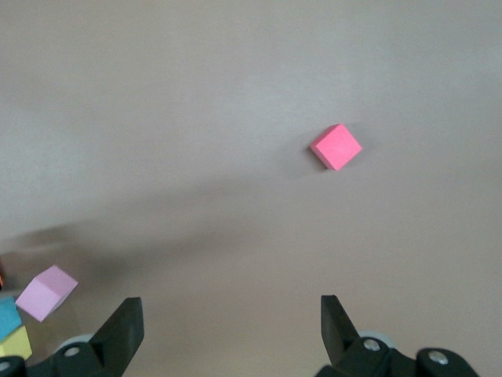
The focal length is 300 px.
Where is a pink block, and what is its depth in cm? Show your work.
Position in the image: (335, 147)
Endpoints: (321, 159), (350, 134)
Span in pixels = sqrt((350 - 321)^2 + (159 - 134)^2) = 38 px
Physical span: about 6.6 cm
Depth = focal length * physical span / span in pixels = 300 * 6.6 / 38 = 52.1 cm
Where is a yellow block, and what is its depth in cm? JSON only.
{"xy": [14, 345], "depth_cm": 58.4}
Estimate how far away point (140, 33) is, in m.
0.546
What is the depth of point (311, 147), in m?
0.568
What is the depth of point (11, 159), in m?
0.575
